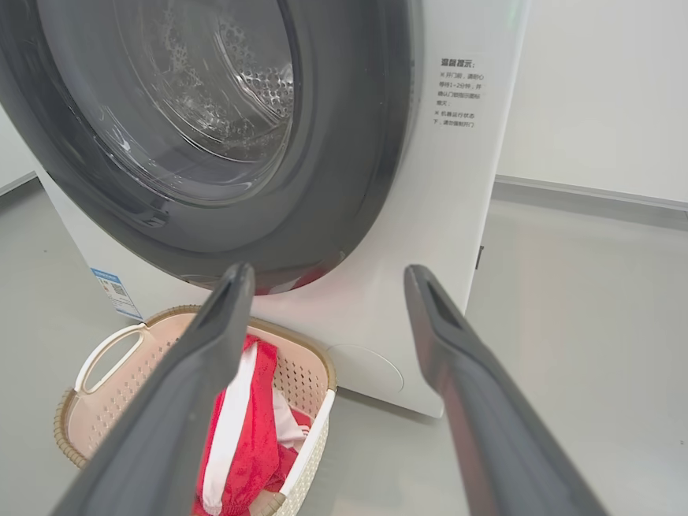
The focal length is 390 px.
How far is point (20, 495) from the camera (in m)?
0.501
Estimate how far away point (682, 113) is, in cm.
69.3
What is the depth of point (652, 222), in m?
0.861
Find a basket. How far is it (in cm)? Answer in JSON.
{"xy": [91, 406], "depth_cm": 46.0}
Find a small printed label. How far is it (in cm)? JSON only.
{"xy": [459, 101], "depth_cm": 27.1}
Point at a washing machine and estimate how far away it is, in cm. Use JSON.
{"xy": [255, 99], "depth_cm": 37.5}
